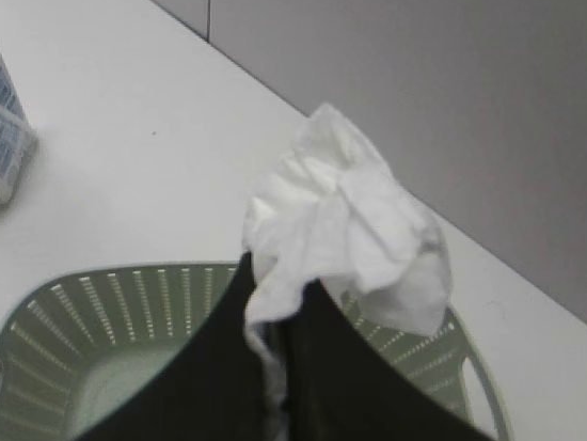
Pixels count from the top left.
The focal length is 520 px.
What distance is the surface at column 154, row 364 from the camera at?
Roughly 0.291 m

Depth estimate for the surface at column 29, row 21, please.
Roughly 0.423 m

Nearer to camera: the surface at column 136, row 61, or the surface at column 539, row 26?
The surface at column 539, row 26

depth of the surface at column 569, row 410 relative to the surface at column 169, row 425, how much more
Roughly 0.254 m

How far off is the surface at column 539, row 26 from the surface at column 136, row 61?
Roughly 0.296 m

